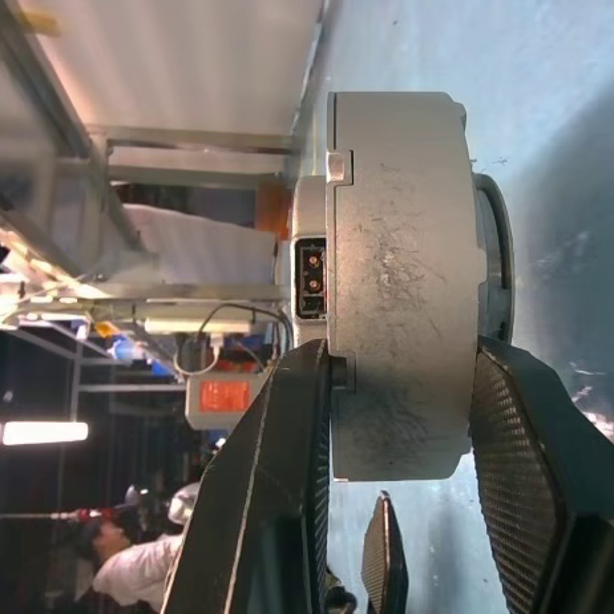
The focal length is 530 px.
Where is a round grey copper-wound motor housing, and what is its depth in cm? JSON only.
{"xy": [400, 261], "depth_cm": 9.1}
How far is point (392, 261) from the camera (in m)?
0.09
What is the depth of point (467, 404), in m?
0.09
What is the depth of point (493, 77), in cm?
20.3
